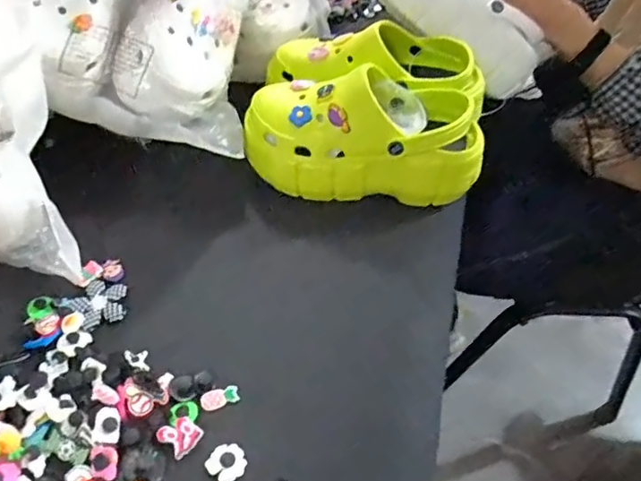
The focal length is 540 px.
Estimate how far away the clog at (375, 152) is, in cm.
58.2
